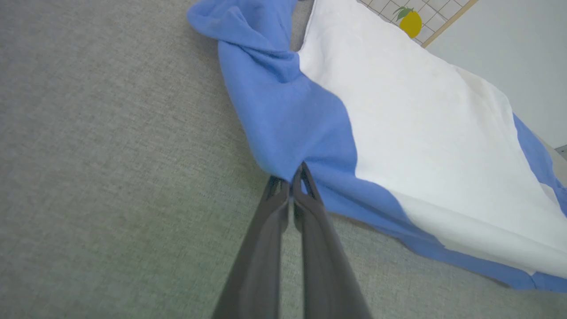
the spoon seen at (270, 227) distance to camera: No spoon visible
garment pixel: (398, 115)
